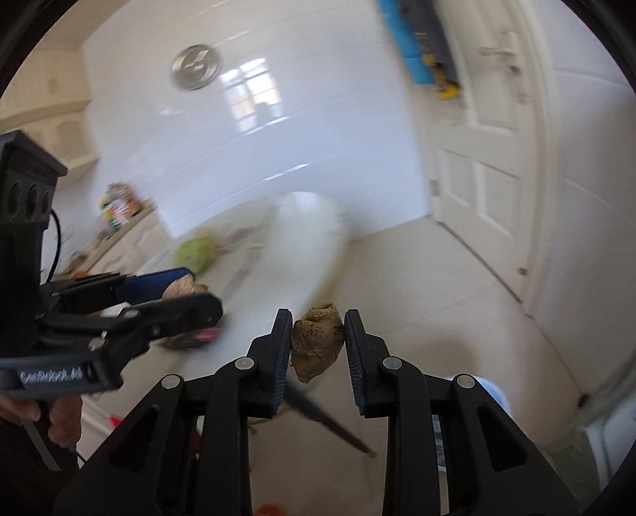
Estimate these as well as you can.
(1) From where this photo was taken, how far away is the surface at (310, 331)? A rough figure will do. Reply in plain English.
Solution: Looking through the camera, the surface at (310, 331) is about 11 centimeters away.
(2) Estimate the distance between the camera and the surface at (359, 96). A rough figure will do. Reply in plain English.
Solution: The depth at the surface at (359, 96) is 102 centimeters.
(3) Find the difference in distance from the camera, the surface at (430, 214) versus the surface at (223, 331). A rough figure will do. Reply in plain English.
Solution: The depth of the surface at (430, 214) exceeds that of the surface at (223, 331) by 118 centimeters.
